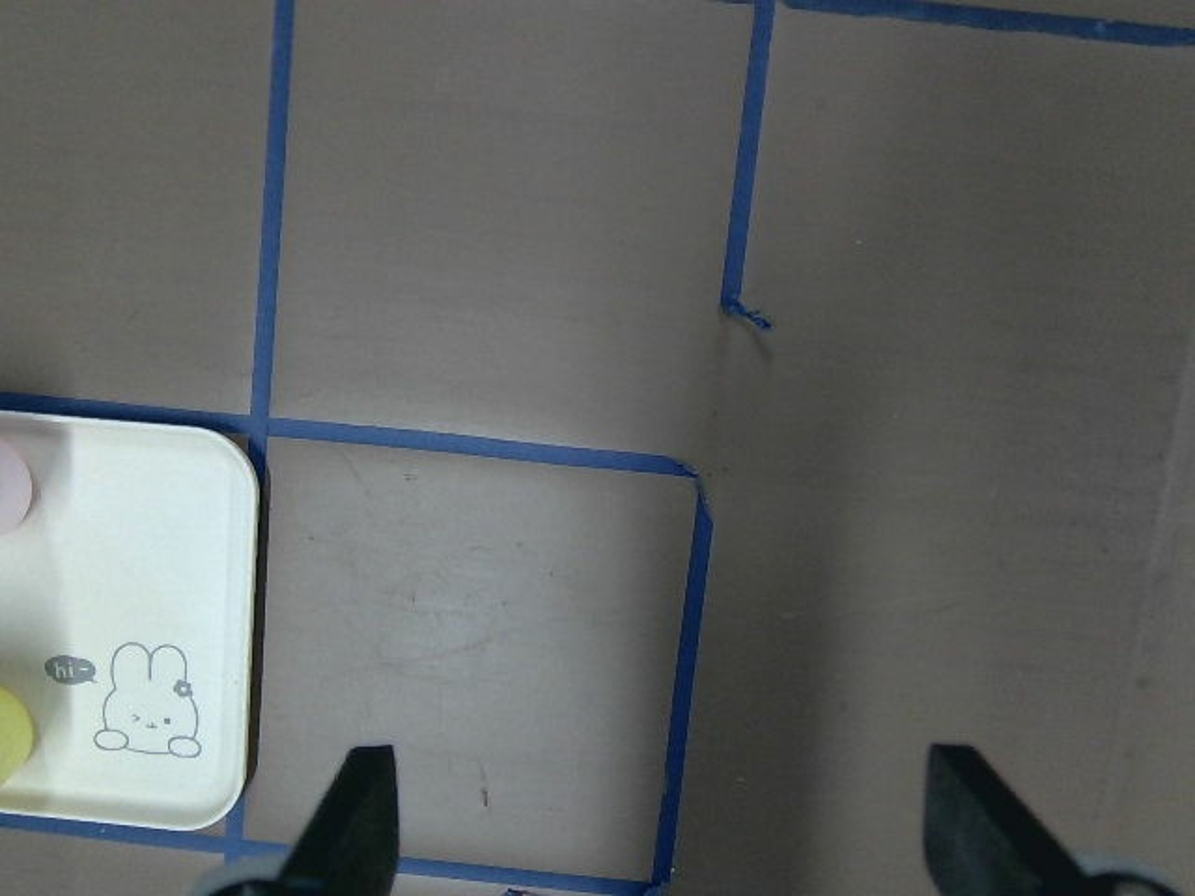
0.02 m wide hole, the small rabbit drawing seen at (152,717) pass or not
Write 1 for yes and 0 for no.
0
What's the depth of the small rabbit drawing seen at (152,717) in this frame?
The small rabbit drawing seen at (152,717) sits about 47.8 cm away.
